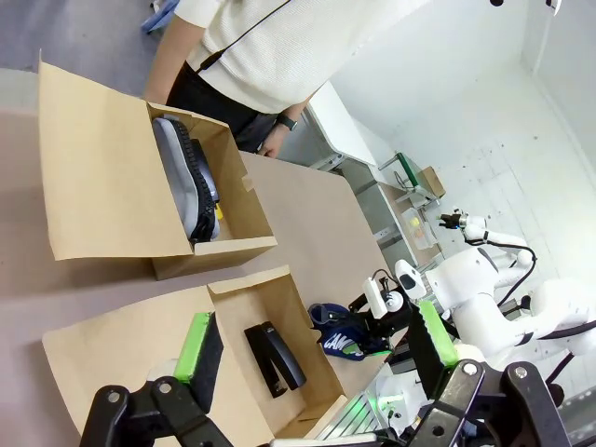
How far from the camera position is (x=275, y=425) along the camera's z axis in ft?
1.521

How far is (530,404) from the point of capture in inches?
2.71

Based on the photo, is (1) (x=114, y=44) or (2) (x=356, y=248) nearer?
(2) (x=356, y=248)

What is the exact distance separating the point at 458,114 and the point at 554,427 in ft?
12.151

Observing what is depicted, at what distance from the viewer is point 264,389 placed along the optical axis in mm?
484

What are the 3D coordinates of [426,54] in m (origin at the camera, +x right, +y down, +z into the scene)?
(1.038, -1.409, 2.354)

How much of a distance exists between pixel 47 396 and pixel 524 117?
12.629ft

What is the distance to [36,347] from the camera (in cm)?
25.9

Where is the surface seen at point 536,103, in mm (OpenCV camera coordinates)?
(2467, -1286, 2703)

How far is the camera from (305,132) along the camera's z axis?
92.26 inches

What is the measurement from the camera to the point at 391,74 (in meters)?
2.495

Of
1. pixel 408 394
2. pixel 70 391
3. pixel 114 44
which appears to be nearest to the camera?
pixel 70 391

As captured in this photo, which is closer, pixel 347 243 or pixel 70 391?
pixel 70 391

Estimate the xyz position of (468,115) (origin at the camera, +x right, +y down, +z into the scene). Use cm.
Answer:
(178.7, -117.5, 309.1)

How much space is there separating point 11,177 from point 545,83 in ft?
13.072

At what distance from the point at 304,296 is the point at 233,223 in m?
0.218

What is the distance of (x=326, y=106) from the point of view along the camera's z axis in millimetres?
1597

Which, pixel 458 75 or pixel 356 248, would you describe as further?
pixel 458 75

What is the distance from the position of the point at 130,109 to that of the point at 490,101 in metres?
3.600

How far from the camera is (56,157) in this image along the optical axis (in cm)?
24.8

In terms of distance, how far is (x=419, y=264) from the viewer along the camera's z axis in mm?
2025

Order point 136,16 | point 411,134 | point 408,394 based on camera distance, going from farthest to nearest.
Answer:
point 411,134, point 136,16, point 408,394

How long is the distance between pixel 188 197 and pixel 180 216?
2.6cm
